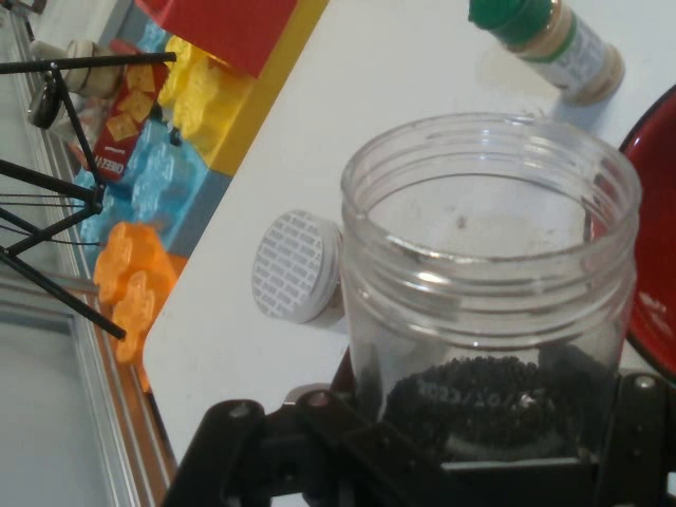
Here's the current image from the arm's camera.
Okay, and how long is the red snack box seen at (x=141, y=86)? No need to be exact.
19 cm
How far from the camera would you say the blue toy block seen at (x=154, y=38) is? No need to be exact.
113 cm
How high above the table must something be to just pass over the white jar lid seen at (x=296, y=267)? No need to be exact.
12 cm
